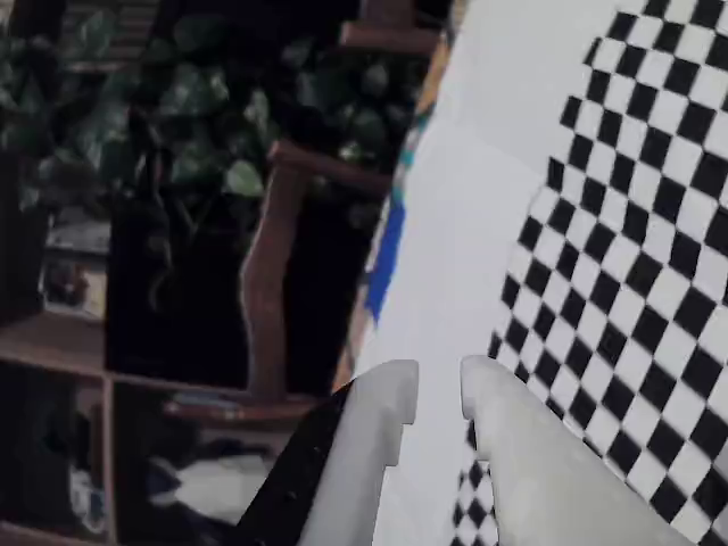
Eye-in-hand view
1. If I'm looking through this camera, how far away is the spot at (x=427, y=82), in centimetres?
About 55.0 cm.
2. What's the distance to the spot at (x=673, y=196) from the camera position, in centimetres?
About 26.1 cm.
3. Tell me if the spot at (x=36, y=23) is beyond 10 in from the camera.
Yes.
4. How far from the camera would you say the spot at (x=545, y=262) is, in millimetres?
About 355 mm.
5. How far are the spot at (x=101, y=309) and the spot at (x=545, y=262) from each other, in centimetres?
About 103.8 cm.
